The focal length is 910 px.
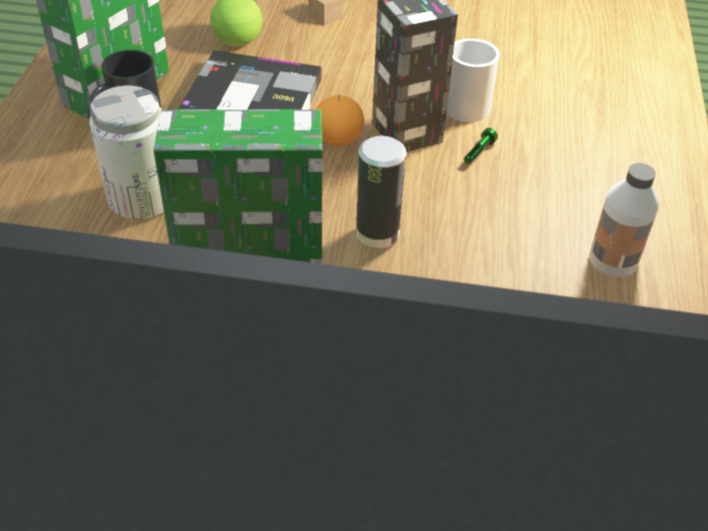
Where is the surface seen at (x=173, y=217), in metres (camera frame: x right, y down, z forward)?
(-0.180, -0.048, 0.912)

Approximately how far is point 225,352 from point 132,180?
53.0 centimetres

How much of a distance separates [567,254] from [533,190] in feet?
0.394

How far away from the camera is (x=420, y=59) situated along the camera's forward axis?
3.692 feet

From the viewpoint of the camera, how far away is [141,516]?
77.2 cm

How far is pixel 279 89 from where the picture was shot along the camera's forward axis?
50.41 inches

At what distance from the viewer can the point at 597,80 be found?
4.447 ft

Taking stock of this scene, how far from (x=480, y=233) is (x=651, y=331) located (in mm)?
606

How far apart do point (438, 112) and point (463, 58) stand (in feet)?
0.405

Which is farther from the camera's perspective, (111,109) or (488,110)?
(488,110)

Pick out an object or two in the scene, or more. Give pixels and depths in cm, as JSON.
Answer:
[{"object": "can", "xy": [380, 191], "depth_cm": 102.3}, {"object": "mug", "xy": [472, 80], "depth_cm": 122.6}, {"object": "jar", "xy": [128, 150], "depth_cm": 103.6}, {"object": "box", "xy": [413, 66], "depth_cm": 112.8}]

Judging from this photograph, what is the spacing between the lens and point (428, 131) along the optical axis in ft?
3.988

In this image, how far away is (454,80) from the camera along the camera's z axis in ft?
4.070

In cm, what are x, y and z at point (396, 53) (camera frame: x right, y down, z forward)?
(5.2, -26.2, 112.5)

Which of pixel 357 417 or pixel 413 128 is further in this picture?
pixel 413 128

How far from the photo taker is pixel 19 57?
2709 millimetres

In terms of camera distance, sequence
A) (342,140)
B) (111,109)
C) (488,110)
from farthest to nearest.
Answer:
1. (488,110)
2. (342,140)
3. (111,109)

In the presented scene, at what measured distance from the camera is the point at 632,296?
1.048 meters
